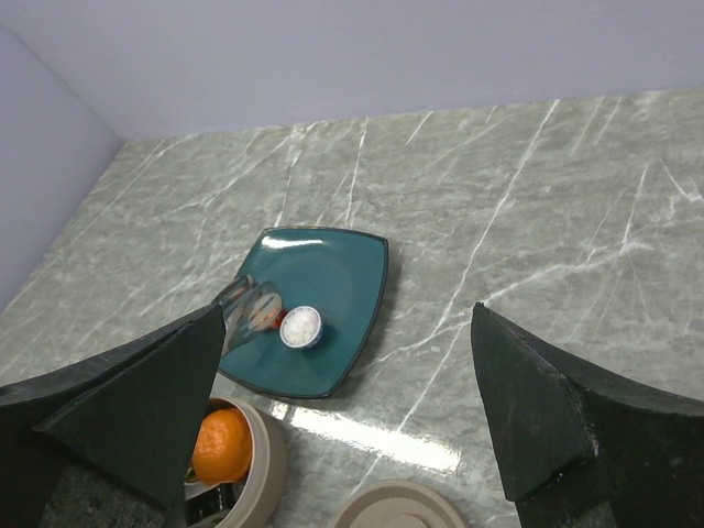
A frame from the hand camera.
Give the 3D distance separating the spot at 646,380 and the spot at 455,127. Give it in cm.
Approx. 34.2 cm.
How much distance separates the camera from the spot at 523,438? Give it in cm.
Approx. 9.9 cm.
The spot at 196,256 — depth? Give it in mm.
Approx. 577 mm.
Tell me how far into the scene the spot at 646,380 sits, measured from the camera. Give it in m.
Approx. 0.314 m.
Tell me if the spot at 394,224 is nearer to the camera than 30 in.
Yes.
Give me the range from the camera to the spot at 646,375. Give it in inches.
Approx. 12.4 in.
